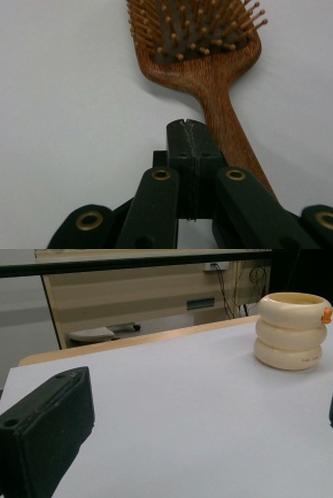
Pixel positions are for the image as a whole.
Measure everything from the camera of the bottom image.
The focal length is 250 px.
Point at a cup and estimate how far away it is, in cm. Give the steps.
Location: (291, 332)
Edge pixels: (257, 324), (325, 337)
Size in the image = √((325 - 257)² + (337 - 324)²) = 69 px
Real size ≈ 9.7 cm
Depth = focal length × real size / size in the image = 250 × 9.7 / 69 = 35.1 cm
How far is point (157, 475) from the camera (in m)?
0.213
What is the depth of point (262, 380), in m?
0.352
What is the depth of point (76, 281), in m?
1.319
